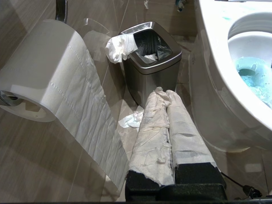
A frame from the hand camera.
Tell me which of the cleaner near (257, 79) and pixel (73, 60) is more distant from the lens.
The cleaner near (257, 79) lies farther out.

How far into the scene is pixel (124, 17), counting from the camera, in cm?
I'd estimate 79.8 centimetres.

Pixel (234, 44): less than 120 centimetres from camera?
yes

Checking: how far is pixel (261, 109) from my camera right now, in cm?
About 36.8 centimetres from the camera.

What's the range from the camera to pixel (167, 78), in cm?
Around 69.5 centimetres.

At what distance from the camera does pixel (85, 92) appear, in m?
It's roughly 0.265 metres from the lens.

